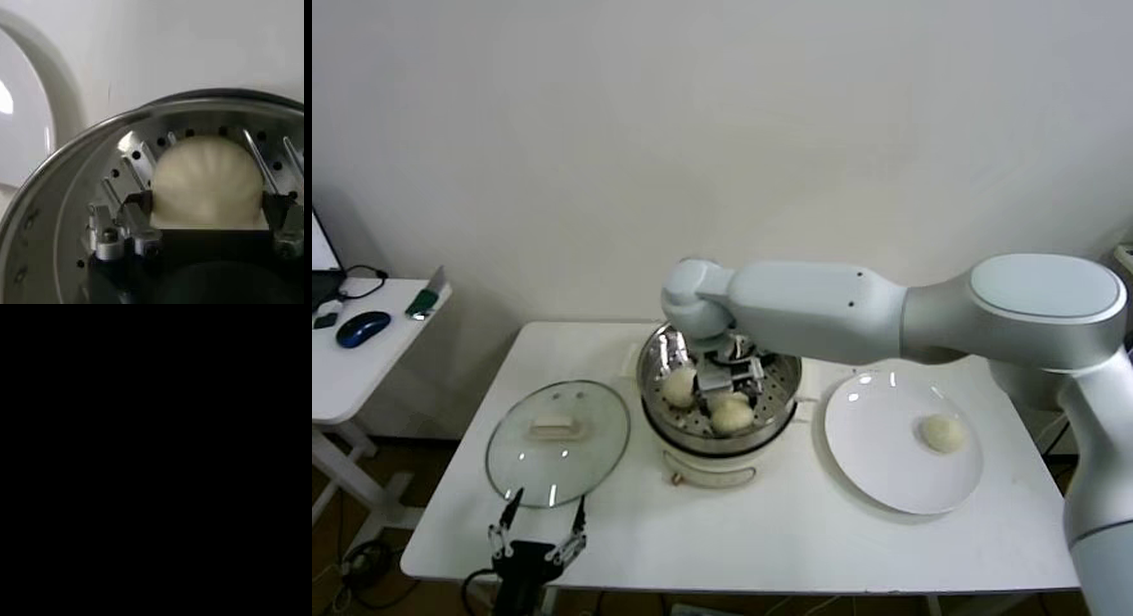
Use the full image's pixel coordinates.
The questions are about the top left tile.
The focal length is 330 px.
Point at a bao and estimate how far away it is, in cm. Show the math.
Location: (206, 182)
Edge pixels: (150, 182), (263, 182)
Apparent size = 263 - 150 = 113 px
Physical size ~ 8.3 cm
Distance = focal length * physical size / apparent size = 330 * 8.3 / 113 = 24.2 cm
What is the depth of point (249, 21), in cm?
36.9
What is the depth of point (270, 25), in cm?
36.7
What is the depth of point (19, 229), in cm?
20.8
